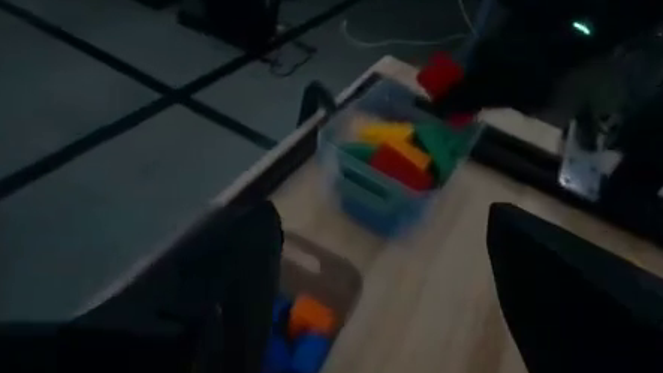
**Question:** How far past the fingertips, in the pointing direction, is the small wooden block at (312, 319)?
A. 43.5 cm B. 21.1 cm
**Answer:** B

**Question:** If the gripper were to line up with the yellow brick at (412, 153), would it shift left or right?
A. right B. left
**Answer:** A

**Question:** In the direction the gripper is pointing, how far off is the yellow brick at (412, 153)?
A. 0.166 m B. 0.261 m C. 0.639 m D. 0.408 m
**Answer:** D

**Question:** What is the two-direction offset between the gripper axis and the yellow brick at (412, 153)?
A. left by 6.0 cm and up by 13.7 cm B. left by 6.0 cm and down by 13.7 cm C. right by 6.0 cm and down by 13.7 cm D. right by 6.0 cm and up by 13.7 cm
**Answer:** C

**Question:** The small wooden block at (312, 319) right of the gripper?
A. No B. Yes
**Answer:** A

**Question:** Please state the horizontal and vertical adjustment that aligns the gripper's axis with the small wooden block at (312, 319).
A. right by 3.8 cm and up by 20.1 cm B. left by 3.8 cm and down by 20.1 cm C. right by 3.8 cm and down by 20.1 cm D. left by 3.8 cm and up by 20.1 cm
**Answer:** B

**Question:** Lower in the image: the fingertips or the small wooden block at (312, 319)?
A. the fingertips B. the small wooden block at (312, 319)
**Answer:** B

